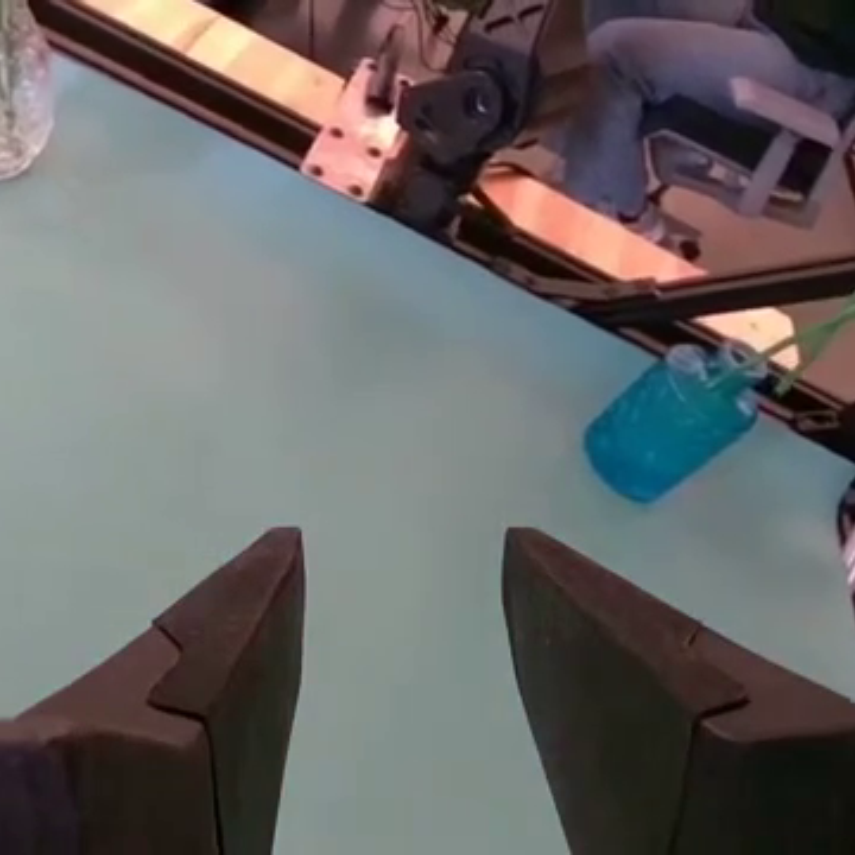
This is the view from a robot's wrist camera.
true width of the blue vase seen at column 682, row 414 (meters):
0.061
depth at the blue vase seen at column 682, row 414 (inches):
17.2
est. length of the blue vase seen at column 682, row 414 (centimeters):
11.0
